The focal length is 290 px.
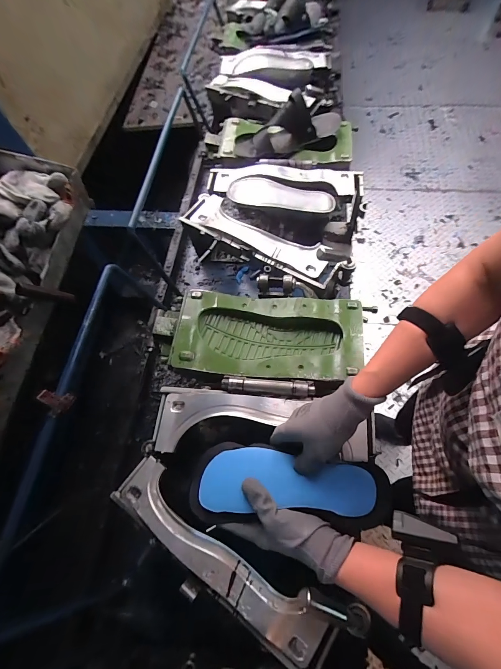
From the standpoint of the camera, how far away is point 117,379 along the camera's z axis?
1.535 m

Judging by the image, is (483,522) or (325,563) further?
(483,522)

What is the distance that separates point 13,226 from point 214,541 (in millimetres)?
687

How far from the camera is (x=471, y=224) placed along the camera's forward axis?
1770 millimetres

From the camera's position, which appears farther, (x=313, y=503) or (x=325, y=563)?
(x=313, y=503)

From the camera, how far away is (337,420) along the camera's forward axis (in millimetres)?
362

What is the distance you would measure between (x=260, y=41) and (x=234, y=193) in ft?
2.682

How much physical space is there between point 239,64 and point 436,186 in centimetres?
164.9

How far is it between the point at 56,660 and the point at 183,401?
411mm

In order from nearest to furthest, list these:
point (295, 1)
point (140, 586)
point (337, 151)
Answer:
point (140, 586)
point (337, 151)
point (295, 1)

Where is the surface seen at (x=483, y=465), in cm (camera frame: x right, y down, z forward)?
(22.3, 12.6, 25.0)

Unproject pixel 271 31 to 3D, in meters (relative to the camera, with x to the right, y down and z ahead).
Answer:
(0.088, -1.077, 1.124)

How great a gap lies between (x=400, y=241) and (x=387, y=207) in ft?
1.083

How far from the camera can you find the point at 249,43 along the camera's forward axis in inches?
45.64

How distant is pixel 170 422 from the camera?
50.4cm

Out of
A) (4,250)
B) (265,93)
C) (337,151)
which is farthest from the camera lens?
(265,93)

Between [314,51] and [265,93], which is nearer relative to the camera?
[265,93]

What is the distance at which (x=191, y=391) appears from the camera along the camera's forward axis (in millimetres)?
522

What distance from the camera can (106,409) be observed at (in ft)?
4.803

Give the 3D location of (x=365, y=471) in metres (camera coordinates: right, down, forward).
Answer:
(0.170, 0.203, 0.397)

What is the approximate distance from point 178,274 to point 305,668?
0.835 m

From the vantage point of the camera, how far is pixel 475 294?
1.016 ft

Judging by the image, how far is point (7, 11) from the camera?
1.126 meters
